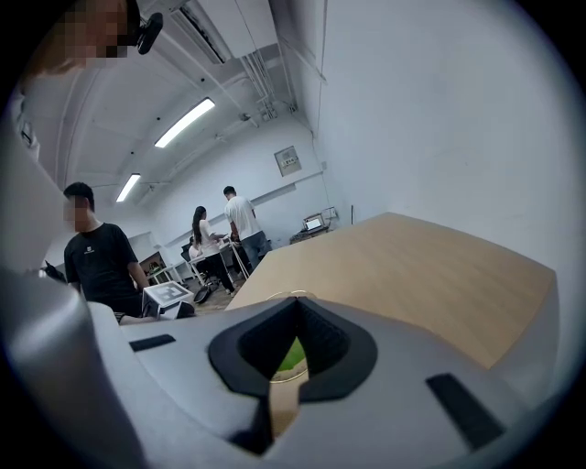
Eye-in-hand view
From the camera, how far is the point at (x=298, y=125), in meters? The distance between the lens and the point at (x=298, y=125) is 2.56m.
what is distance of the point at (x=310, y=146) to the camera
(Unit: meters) The scene depth at the point at (x=310, y=146) is 2.65m.
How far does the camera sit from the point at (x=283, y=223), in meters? The point at (x=283, y=223) lies at roughly 3.21m from the camera.
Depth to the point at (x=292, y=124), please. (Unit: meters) Relative to the camera, the point at (x=292, y=124) sits at a depth of 2.57m.
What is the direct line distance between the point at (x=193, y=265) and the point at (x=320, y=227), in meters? The point at (x=193, y=265) and the point at (x=320, y=227) sit about 3.08m from each other.
